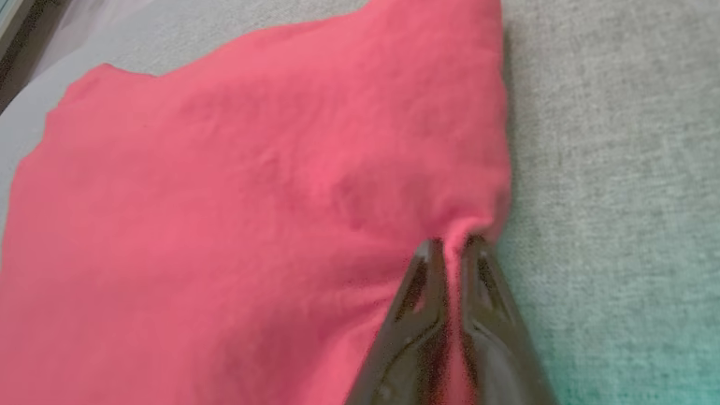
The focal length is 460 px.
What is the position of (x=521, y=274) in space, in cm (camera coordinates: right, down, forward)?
(3.3, 1.5, 9.0)

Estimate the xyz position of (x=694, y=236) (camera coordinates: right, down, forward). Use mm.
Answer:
(60, 6, 73)

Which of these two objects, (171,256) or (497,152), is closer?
(497,152)

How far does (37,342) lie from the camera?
0.470ft

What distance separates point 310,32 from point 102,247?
3.18 inches

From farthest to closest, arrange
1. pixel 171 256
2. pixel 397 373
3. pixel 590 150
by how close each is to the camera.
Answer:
pixel 171 256
pixel 590 150
pixel 397 373

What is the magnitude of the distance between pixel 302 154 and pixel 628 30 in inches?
3.15

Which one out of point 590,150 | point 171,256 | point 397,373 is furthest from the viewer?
point 171,256

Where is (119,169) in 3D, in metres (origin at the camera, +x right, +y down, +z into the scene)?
(-0.069, -0.009, 0.148)

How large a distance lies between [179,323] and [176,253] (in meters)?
0.02

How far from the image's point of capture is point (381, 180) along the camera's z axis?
0.10m

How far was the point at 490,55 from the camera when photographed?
102 mm

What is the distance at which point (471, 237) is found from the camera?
0.291 feet

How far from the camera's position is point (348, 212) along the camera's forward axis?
99 mm

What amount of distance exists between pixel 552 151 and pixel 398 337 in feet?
0.18

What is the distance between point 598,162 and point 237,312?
8.0cm

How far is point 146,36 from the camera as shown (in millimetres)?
298

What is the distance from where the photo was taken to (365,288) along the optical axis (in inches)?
3.72

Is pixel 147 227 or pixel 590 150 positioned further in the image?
pixel 147 227

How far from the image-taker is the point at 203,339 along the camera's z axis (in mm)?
101

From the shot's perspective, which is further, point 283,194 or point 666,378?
point 283,194

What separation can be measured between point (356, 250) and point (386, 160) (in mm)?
19

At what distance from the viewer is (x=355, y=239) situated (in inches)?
3.85
